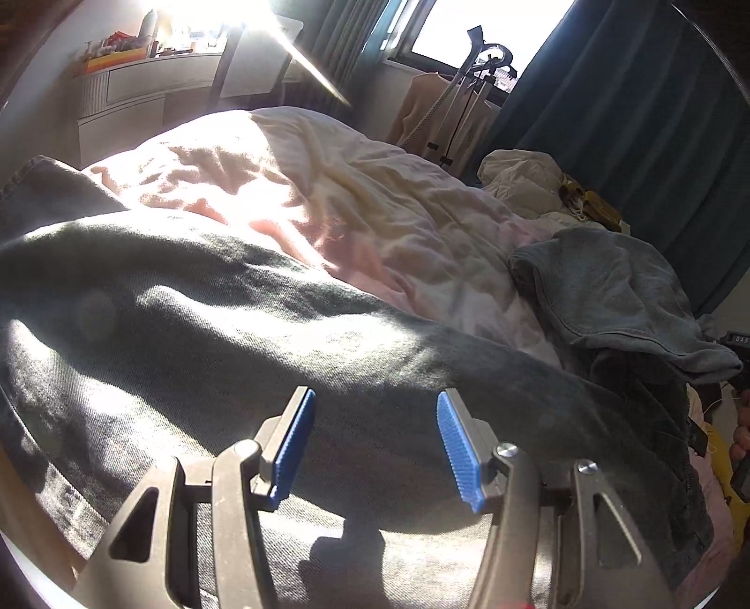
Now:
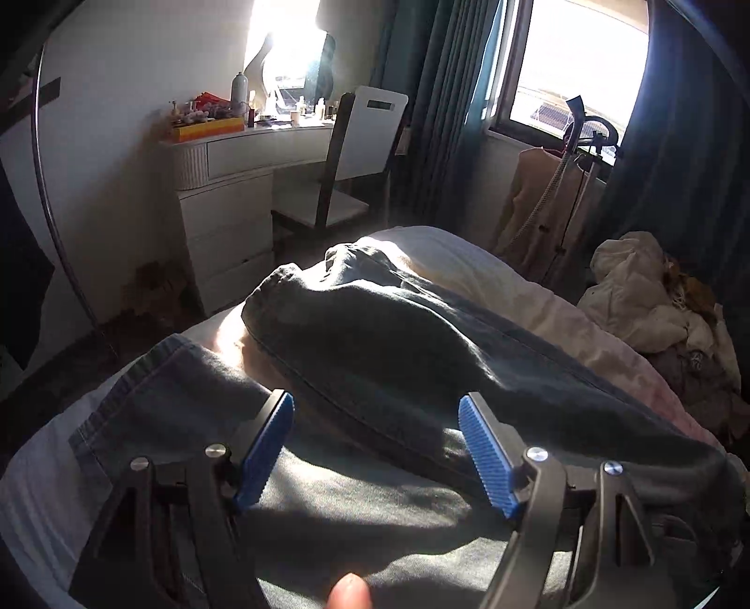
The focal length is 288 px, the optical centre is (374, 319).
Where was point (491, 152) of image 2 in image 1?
[385, 79]
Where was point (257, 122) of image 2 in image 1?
[159, 53]
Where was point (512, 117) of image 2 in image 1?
[414, 50]
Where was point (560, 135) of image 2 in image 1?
[461, 66]
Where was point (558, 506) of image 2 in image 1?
on the gripper
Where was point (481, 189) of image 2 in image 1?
[373, 113]
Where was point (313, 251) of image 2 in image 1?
hidden
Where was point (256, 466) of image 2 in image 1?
on the gripper
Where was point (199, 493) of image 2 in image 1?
on the gripper
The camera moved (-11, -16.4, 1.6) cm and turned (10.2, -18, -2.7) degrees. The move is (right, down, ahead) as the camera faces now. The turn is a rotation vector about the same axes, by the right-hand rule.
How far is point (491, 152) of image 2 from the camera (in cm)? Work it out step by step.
Same point in image 1: (385, 79)
Lens distortion: too large to triangulate
Depth by eye ≈ 116.2 cm
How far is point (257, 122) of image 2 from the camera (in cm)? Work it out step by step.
Same point in image 1: (159, 53)
Lens distortion: too large to triangulate
Depth by eye ≈ 78.6 cm
